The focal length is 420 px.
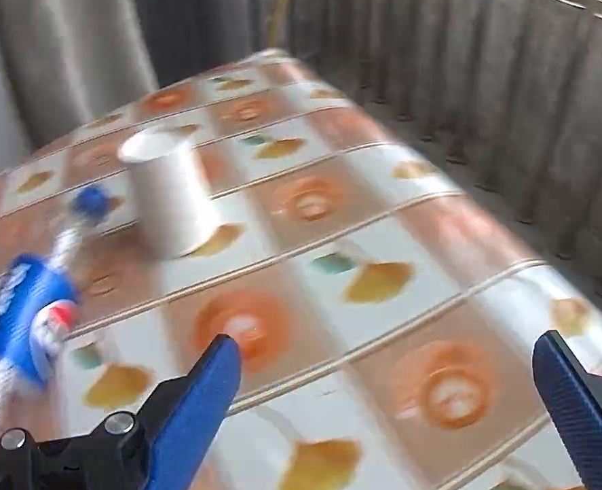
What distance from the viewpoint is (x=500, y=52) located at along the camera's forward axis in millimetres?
890

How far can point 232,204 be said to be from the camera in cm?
36.0

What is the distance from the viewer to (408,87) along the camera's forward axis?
1.300 metres

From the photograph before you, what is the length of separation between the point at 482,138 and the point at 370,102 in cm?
51.5

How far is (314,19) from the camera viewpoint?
151.5 cm

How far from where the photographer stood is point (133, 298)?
0.293 metres

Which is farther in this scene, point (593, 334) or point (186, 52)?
point (186, 52)

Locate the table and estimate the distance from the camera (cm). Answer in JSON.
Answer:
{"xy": [319, 314], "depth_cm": 27.1}

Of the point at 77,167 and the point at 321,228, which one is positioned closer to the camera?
the point at 321,228

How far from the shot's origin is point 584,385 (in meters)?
0.073

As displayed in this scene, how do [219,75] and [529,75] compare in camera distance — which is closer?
[219,75]

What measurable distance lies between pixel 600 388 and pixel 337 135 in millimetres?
381

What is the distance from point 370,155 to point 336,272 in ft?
0.477

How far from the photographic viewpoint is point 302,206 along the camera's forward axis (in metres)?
0.348

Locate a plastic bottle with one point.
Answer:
(23,321)

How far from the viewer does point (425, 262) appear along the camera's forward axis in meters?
0.287

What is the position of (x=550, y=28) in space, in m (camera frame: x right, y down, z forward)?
(0.589, -0.539, 0.789)

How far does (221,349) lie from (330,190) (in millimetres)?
266

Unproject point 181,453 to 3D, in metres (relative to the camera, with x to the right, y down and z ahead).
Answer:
(-0.027, 0.044, 0.079)

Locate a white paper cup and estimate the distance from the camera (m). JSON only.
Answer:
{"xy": [170, 198], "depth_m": 0.294}
